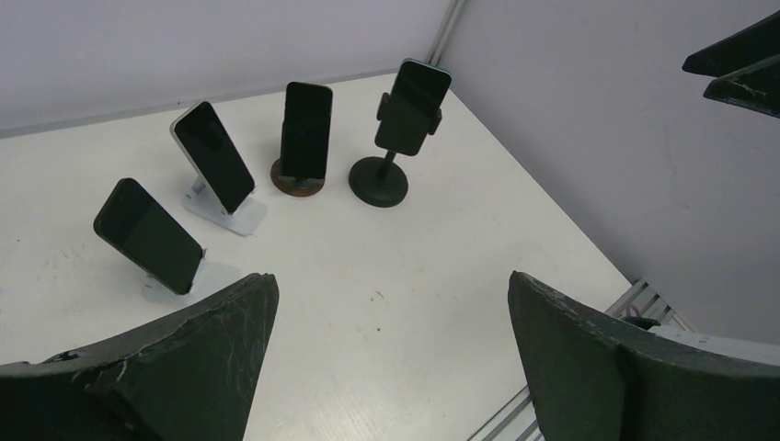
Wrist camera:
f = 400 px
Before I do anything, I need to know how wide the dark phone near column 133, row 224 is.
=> 0.066 m
